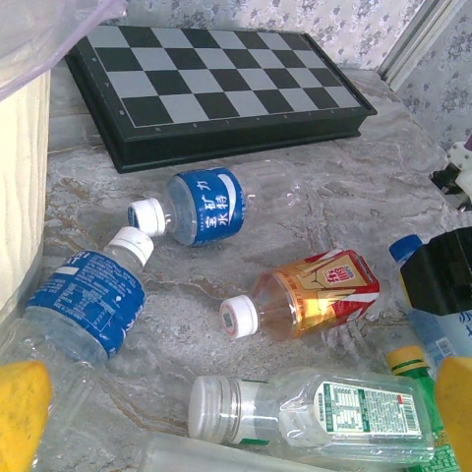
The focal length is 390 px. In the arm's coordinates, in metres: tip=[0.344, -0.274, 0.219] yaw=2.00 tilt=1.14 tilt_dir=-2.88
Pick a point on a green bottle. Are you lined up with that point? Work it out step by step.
Green bottle: pixel (405, 361)
Spot straight below the gripper: (144, 463)
Error right in the image ≈ 0.204 m
Error up in the image ≈ 0.085 m
Image right, in the arm's axes = (cos(yaw), sin(yaw)) = (cos(2.00), sin(2.00)) = (-0.416, 0.909)
Image up, in the arm's axes = (-sin(yaw), cos(yaw)) = (-0.909, -0.416)
Move = error right × image right + error up × image up = 0.204 × (-0.416, 0.909) + 0.085 × (-0.909, -0.416) = (-0.162, 0.150) m
New position = tip + move = (0.344, -0.274) + (-0.162, 0.150) = (0.182, -0.124) m
Distance to move = √((-0.162)² + 0.150²) = 0.221 m
Lined up (within 0.02 m)? 0.221 ≥ 0.02, so no
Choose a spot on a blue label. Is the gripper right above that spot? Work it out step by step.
Blue label: pixel (90, 289)
Spot straight below the gripper: (144, 463)
Error right in the image ≈ -0.048 m
Error up in the image ≈ 0.088 m
Image right, in the arm's axes = (cos(yaw), sin(yaw)) = (cos(2.00), sin(2.00)) = (-0.416, 0.909)
Image up, in the arm's axes = (-sin(yaw), cos(yaw)) = (-0.909, -0.416)
Move = error right × image right + error up × image up = -0.048 × (-0.416, 0.909) + 0.088 × (-0.909, -0.416) = (-0.060, -0.080) m
New position = tip + move = (0.344, -0.274) + (-0.060, -0.080) = (0.284, -0.354) m
Distance to move = √((-0.060)² + (-0.080)²) = 0.100 m
Lined up (within 0.02 m)? 0.100 ≥ 0.02, so no
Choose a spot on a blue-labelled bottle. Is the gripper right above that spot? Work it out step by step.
Blue-labelled bottle: pixel (205, 206)
Spot straight below the gripper: (144, 463)
Error right in the image ≈ 0.019 m
Error up in the image ≈ 0.177 m
Image right, in the arm's axes = (cos(yaw), sin(yaw)) = (cos(2.00), sin(2.00)) = (-0.416, 0.909)
Image up, in the arm's axes = (-sin(yaw), cos(yaw)) = (-0.909, -0.416)
Move = error right × image right + error up × image up = 0.019 × (-0.416, 0.909) + 0.177 × (-0.909, -0.416) = (-0.169, -0.056) m
New position = tip + move = (0.344, -0.274) + (-0.169, -0.056) = (0.175, -0.330) m
Distance to move = √((-0.169)² + (-0.056)²) = 0.178 m
Lined up (within 0.02 m)? 0.178 ≥ 0.02, so no
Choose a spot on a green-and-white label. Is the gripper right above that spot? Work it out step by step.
Green-and-white label: pixel (346, 408)
Spot straight below the gripper: (144, 463)
Error right in the image ≈ 0.123 m
Error up in the image ≈ 0.036 m
Image right, in the arm's axes = (cos(yaw), sin(yaw)) = (cos(2.00), sin(2.00)) = (-0.416, 0.909)
Image up, in the arm's axes = (-sin(yaw), cos(yaw)) = (-0.909, -0.416)
Move = error right × image right + error up × image up = 0.123 × (-0.416, 0.909) + 0.036 × (-0.909, -0.416) = (-0.084, 0.097) m
New position = tip + move = (0.344, -0.274) + (-0.084, 0.097) = (0.260, -0.177) m
Distance to move = √((-0.084)² + 0.097²) = 0.128 m
Lined up (within 0.02 m)? 0.128 ≥ 0.02, so no
